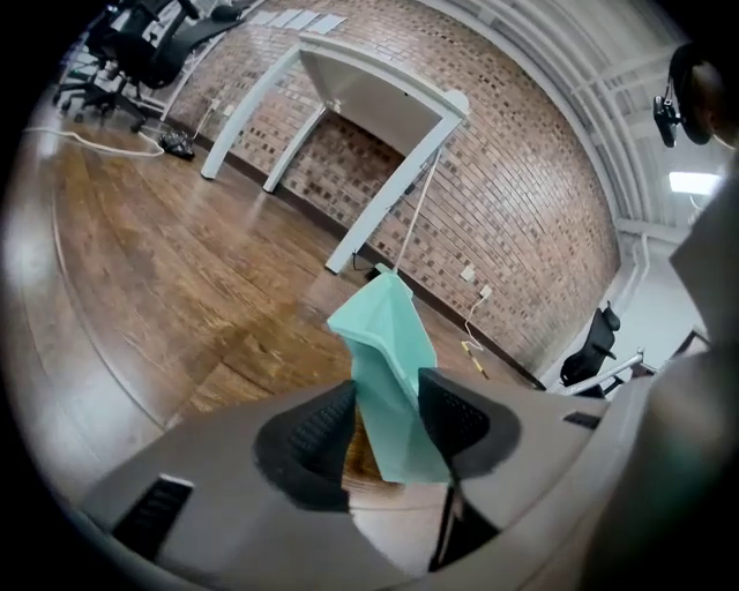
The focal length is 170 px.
the spot at pixel (464, 352) range from camera = 85 cm.
farther object (the spot at pixel (438, 195) | the spot at pixel (229, 352)) = The spot at pixel (438, 195).
the spot at pixel (340, 215) distance from the spot at pixel (228, 326) = 101 cm.
the spot at pixel (274, 180) or the spot at pixel (228, 326) farther away = The spot at pixel (274, 180).
lens-to-spot at pixel (340, 215) distance = 106 cm.
the spot at pixel (333, 241) distance from viewpoint = 96 cm.
direct distance the spot at pixel (274, 180)–the spot at pixel (438, 195) = 106 cm.
